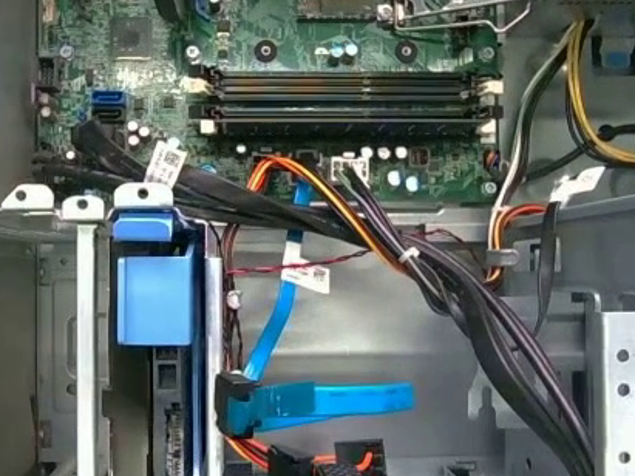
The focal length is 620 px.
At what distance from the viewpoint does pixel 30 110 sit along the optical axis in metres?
0.296

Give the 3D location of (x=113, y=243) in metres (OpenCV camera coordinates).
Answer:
(-0.061, 0.002, 0.177)

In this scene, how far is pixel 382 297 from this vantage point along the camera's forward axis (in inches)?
13.66

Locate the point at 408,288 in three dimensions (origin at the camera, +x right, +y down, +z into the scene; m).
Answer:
(0.050, 0.028, 0.349)

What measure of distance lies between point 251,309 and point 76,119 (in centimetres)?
13.7

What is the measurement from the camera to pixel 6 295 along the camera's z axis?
27.0 centimetres

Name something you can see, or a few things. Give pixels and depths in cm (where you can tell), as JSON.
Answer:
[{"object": "flat blue wire", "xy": [320, 405]}, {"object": "motherboard", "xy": [329, 50], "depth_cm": 33.2}]

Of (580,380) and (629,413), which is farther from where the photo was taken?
(580,380)

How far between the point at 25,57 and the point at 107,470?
0.692 feet

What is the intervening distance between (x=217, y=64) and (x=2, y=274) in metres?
0.153

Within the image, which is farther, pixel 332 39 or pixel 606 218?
pixel 332 39

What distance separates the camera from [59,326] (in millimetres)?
318

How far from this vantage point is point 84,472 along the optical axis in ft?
0.571

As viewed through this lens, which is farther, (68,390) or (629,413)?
(68,390)

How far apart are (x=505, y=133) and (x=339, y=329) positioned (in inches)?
5.52

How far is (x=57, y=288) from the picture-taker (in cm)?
31.9

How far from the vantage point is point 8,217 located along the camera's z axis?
0.183 metres

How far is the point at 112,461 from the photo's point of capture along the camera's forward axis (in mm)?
177
